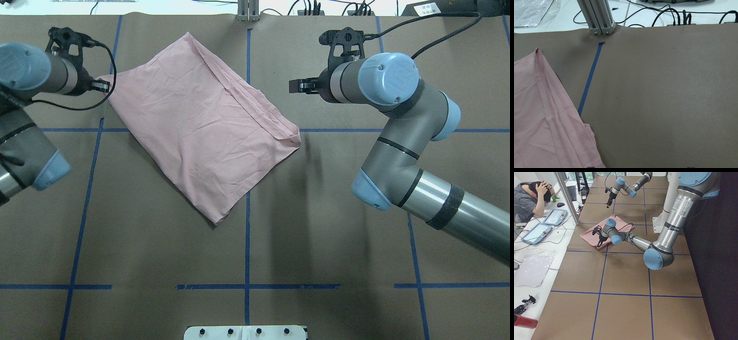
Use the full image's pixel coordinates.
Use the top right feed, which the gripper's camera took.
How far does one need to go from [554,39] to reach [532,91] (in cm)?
17.4

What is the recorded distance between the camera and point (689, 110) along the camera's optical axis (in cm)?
29.3

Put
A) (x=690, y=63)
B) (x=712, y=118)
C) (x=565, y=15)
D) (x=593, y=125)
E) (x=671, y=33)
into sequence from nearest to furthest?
1. (x=712, y=118)
2. (x=593, y=125)
3. (x=690, y=63)
4. (x=671, y=33)
5. (x=565, y=15)

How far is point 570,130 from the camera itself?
311mm

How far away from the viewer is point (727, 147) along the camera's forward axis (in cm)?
25.1

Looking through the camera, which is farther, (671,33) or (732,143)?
(671,33)

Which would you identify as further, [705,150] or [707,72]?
[707,72]

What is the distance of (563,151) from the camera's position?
29.3 centimetres

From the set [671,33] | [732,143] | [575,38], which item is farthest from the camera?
[575,38]

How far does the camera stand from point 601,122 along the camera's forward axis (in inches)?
12.21

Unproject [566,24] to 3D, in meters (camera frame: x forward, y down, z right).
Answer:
(0.697, -0.257, -0.259)

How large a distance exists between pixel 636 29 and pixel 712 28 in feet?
0.61

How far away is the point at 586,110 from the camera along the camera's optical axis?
13.02 inches

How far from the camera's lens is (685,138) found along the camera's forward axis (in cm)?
26.8

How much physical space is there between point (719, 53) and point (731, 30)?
7.9cm

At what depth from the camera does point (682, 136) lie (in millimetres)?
270

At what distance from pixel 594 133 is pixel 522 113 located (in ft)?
0.58

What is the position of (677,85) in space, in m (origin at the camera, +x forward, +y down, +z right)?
(0.323, 0.005, 0.101)

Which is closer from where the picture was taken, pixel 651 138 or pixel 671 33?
pixel 651 138

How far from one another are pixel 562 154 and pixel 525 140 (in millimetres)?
91

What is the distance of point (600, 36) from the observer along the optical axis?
443 mm

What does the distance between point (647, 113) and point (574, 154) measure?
0.489ft

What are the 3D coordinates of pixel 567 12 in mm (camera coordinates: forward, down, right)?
(745, -329, -272)
